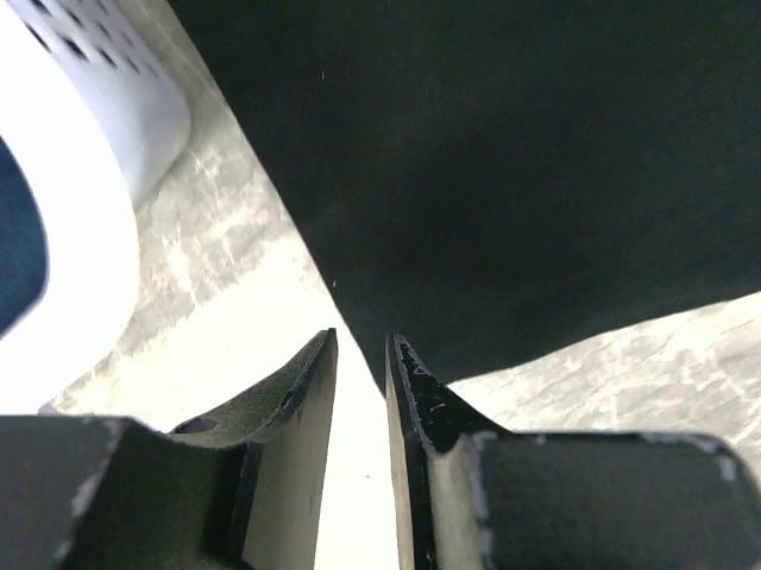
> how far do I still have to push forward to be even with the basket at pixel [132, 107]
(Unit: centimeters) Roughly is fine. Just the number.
3
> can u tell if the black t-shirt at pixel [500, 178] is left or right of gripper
right
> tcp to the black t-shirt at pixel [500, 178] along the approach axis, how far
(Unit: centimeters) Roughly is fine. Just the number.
5
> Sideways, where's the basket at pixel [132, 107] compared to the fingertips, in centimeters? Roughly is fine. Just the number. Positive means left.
6
